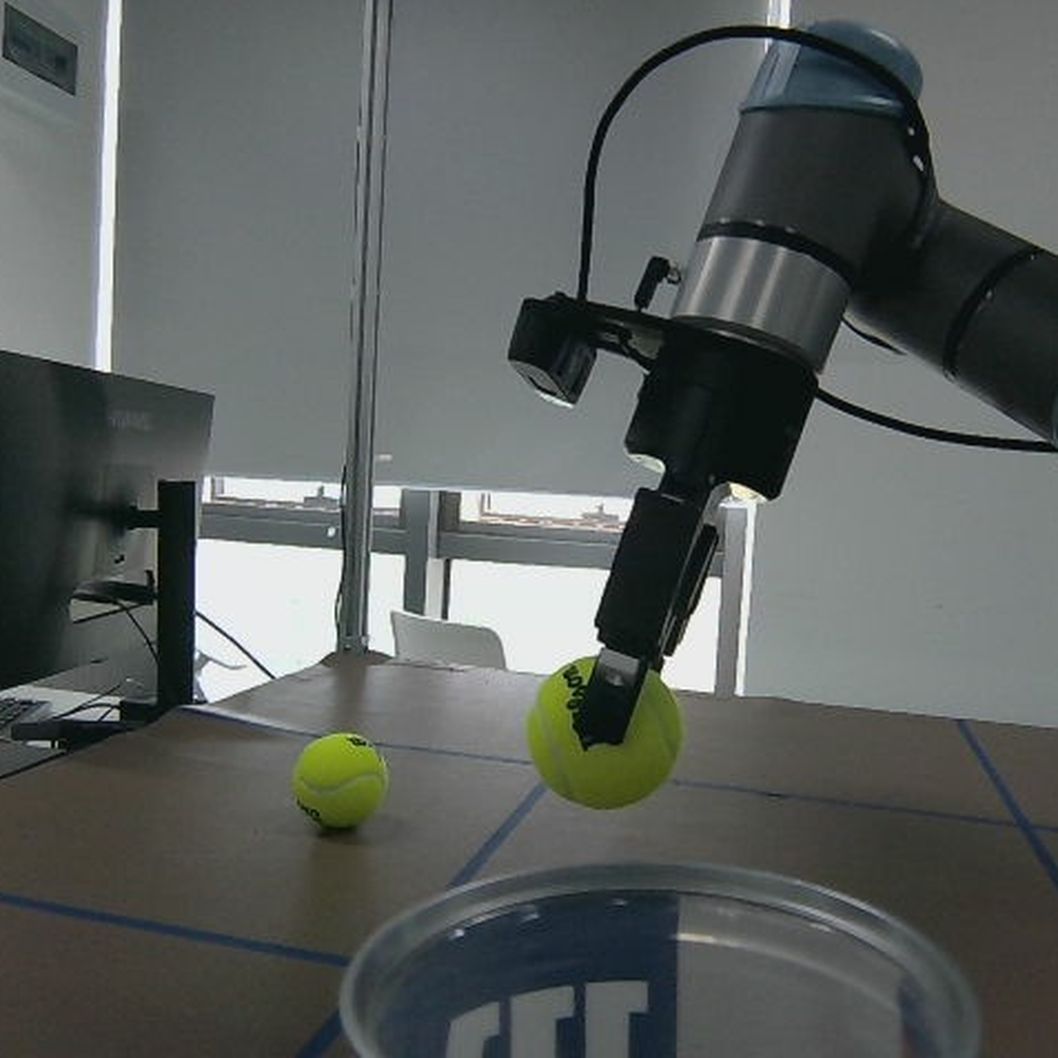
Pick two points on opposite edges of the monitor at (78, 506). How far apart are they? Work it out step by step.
Physical span ≈ 31.5 cm
Endpoints: (62, 670), (93, 370)
Apparent span = √((93 - 62)² + (670 - 370)²) = 302 px
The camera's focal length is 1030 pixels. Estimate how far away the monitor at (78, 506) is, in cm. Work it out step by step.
Distance from the camera = focal length × physical span / apparent span = 1030 × 31.5 / 302 = 107.4 cm
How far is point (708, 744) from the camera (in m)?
1.04
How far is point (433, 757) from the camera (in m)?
0.94
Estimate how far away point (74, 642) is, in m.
1.08
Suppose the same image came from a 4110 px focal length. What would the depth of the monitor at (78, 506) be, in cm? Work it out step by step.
Distance from the camera = focal length × physical span / apparent span = 4110 × 31.5 / 302 = 428.7 cm
